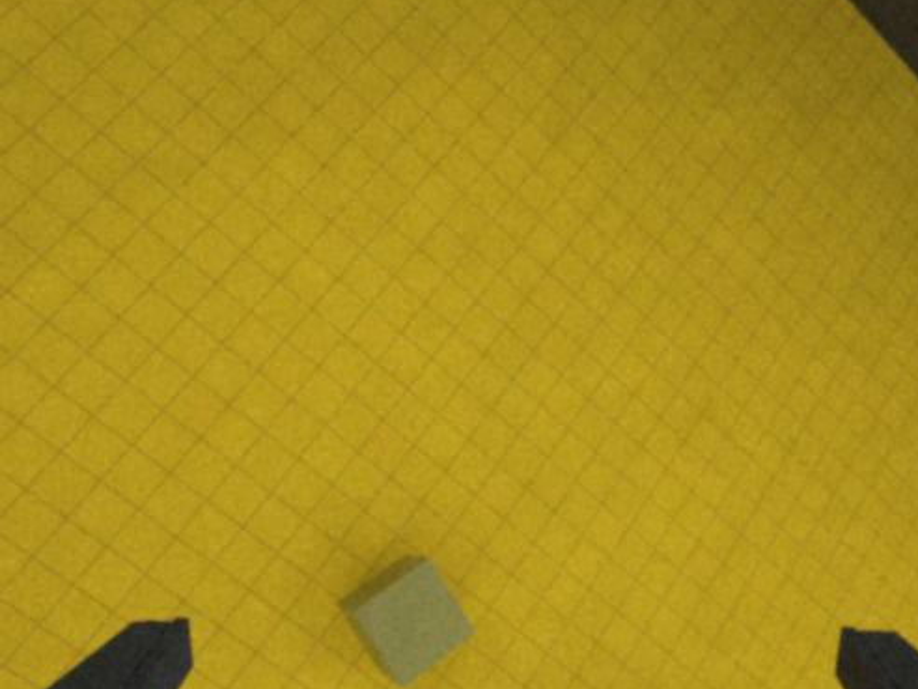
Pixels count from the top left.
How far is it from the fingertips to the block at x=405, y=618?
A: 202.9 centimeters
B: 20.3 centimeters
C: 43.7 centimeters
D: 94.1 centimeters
B
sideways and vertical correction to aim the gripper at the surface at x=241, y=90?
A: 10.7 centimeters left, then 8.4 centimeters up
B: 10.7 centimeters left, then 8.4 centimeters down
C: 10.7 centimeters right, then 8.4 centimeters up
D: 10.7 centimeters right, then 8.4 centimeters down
A
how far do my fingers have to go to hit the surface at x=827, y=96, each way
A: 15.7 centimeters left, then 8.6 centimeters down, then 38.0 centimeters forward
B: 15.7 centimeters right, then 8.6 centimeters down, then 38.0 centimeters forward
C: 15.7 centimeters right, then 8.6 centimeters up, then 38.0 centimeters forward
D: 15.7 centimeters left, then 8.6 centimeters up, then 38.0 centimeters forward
C
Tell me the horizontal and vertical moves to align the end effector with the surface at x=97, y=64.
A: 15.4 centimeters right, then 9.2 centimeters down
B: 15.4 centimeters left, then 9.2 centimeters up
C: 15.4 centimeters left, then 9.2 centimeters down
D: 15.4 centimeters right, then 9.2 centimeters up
B
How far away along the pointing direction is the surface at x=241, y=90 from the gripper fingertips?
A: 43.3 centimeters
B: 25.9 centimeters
B
